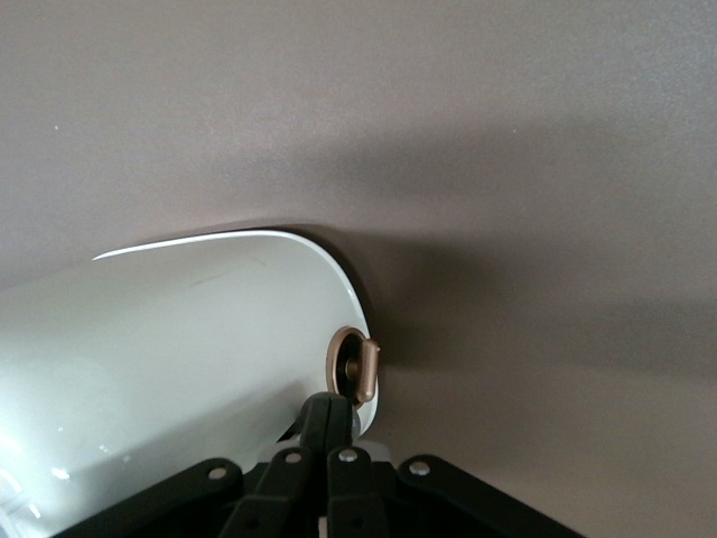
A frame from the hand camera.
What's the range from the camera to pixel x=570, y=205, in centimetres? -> It's about 18.5 cm away.
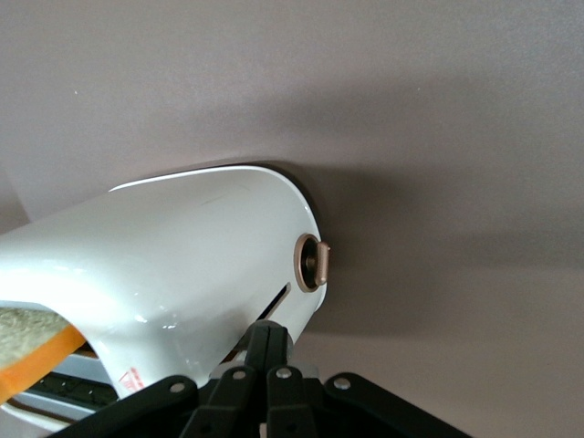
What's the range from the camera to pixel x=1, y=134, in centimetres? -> It's about 40.0 cm away.
